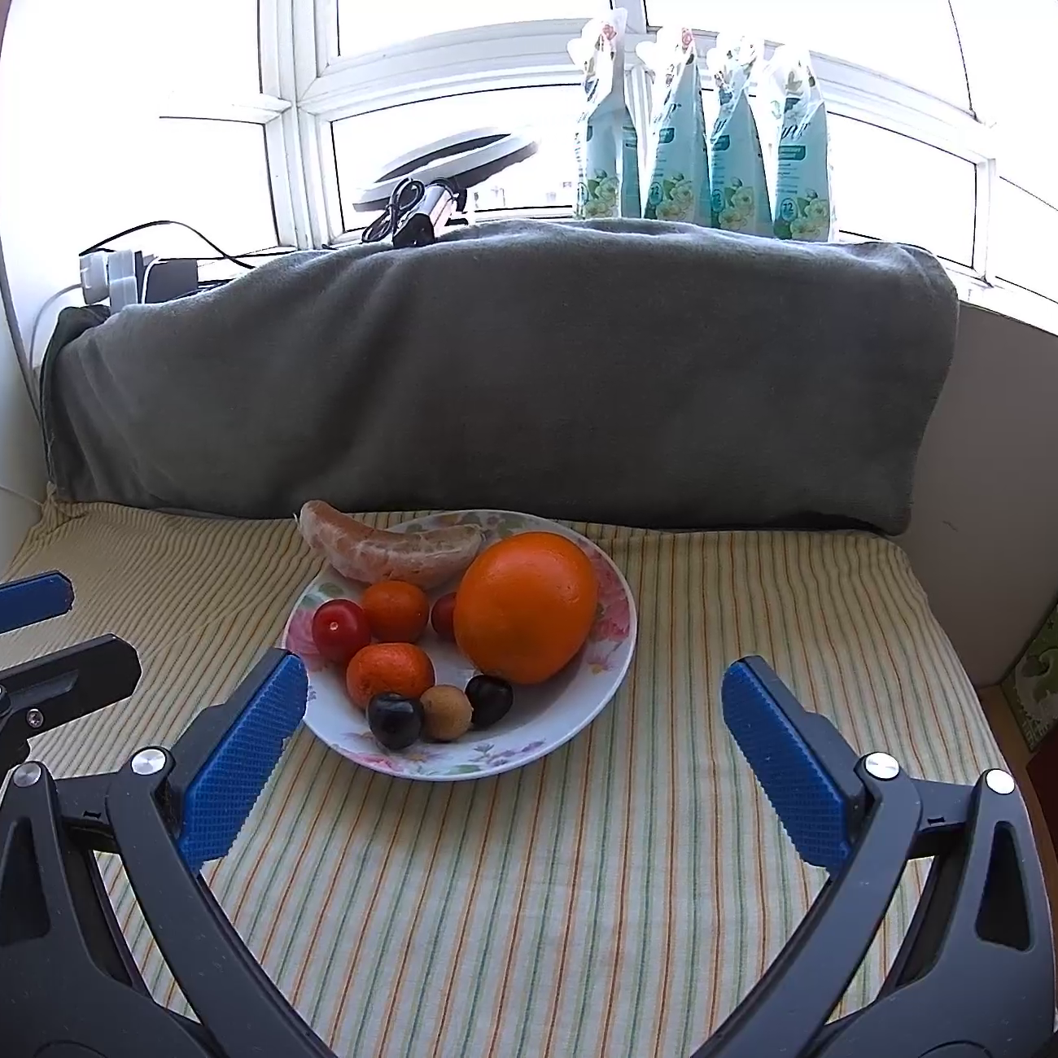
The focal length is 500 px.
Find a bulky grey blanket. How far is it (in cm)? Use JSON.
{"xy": [627, 373], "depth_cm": 27.7}
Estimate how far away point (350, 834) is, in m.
0.177
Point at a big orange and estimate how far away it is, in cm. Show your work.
Location: (528, 596)
Endpoints: (501, 677), (549, 533)
Size in the image = √((549 − 501)² + (677 − 533)²) = 152 px
Real size ≈ 7.0 cm
Depth = focal length × real size / size in the image = 500 × 7.0 / 152 = 23.0 cm
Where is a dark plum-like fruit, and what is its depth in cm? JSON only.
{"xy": [392, 714], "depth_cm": 18.6}
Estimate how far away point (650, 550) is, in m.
0.301
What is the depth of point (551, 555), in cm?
22.5
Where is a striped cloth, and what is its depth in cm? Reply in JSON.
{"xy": [600, 898], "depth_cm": 14.8}
